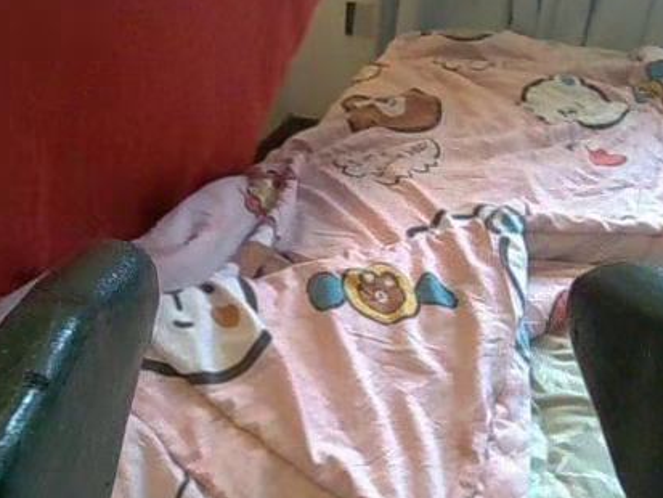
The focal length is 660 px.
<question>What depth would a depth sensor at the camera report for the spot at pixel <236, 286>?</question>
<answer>roughly 55.8 centimeters</answer>
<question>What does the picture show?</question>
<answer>Two dark gripper fingers reach over pink bedding printed with cartoon animals, beside a large red surface.</answer>
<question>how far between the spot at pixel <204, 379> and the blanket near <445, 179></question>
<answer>roughly 48.2 centimeters</answer>
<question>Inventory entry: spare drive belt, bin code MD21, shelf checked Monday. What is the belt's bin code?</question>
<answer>The bin code is MD21.</answer>
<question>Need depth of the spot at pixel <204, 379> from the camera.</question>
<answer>roughly 48.1 centimeters</answer>
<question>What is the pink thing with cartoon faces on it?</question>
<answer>It is soft fabric bedding, like a blanket or quilt.</answer>
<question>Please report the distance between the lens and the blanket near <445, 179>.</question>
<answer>roughly 85.1 centimeters</answer>
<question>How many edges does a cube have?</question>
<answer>A cube has 12 edges.</answer>
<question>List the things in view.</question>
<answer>In view are pink cartoon-print bedding, a pale green cloth, a red surface, a light wall and two dark gripper fingers.</answer>
